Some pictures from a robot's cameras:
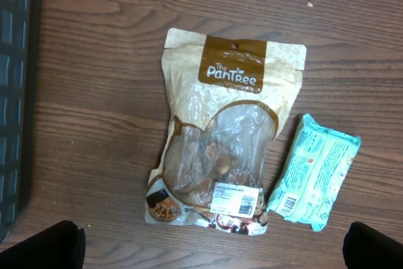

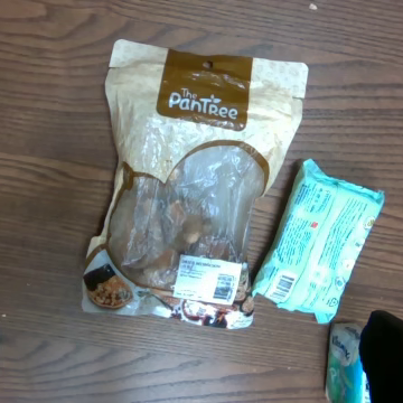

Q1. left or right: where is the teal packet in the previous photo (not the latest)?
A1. right

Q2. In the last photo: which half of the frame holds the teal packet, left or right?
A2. right

